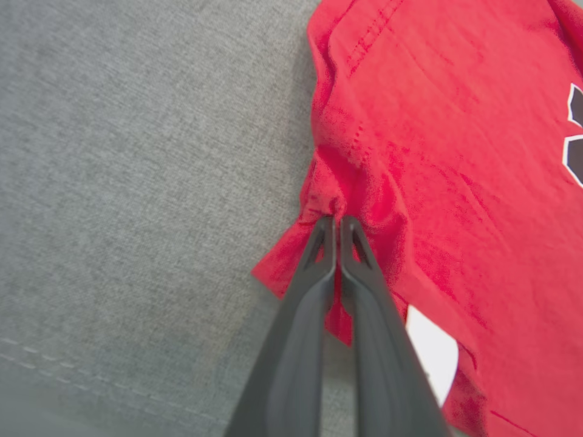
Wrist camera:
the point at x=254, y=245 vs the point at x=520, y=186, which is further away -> The point at x=520, y=186.
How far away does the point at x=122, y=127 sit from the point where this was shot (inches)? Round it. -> Approx. 4 inches.
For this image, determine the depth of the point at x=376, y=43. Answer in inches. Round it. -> Approx. 5 inches.
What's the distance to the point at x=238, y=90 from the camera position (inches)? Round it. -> Approx. 4 inches.
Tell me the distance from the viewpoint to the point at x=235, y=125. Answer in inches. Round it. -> Approx. 4 inches.
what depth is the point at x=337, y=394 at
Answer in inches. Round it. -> Approx. 4 inches.
